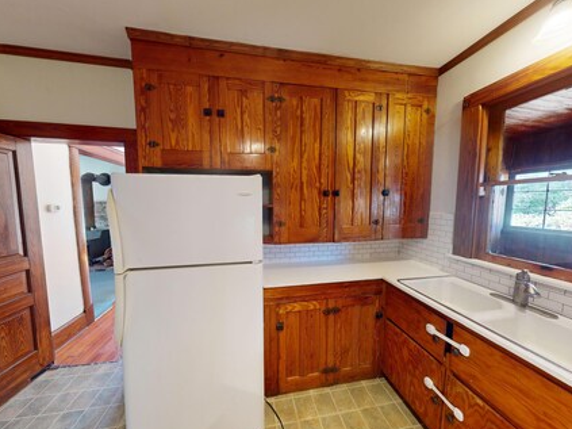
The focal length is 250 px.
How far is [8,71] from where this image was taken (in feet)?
5.62

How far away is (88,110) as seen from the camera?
1.86 meters

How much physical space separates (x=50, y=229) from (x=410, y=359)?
10.4ft

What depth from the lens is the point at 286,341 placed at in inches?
68.2

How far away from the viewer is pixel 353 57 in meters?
1.85

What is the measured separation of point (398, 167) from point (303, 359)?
1.59 meters

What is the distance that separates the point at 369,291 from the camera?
6.10 feet

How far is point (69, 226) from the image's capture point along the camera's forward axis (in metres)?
2.53

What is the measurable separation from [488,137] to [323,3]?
133 centimetres

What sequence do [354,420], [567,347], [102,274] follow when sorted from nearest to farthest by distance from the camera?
[567,347] < [354,420] < [102,274]

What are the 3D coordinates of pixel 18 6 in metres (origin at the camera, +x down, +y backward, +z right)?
(-1.14, -1.32, -1.47)

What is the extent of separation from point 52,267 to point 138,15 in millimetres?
2260

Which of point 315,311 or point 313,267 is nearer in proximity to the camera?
point 315,311

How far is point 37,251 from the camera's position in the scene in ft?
6.14

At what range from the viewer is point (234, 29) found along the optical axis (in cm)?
152

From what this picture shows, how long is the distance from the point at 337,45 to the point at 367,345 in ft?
6.96

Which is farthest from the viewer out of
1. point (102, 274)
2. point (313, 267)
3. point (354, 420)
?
point (102, 274)

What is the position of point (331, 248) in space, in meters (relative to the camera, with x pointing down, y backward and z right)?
(0.30, -2.28, 0.39)

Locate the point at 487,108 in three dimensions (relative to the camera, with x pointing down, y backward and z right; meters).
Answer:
(-0.68, -1.72, 1.29)

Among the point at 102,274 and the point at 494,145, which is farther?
the point at 102,274

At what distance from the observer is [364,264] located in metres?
2.24

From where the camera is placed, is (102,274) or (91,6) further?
(102,274)

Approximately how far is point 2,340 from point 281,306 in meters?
1.93
